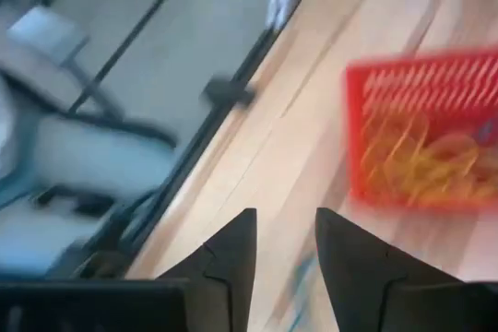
Question: What up/down adjustment of the end effector, in its own frame, centers it on the red basket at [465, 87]? (in cm) Use signs: + is down.
Answer: -3.4

Question: Left or right: where is the red basket relative to the jaws?
Answer: right

Question: I'd like the distance from the camera to the red basket. (in cm)
Answer: 22.8

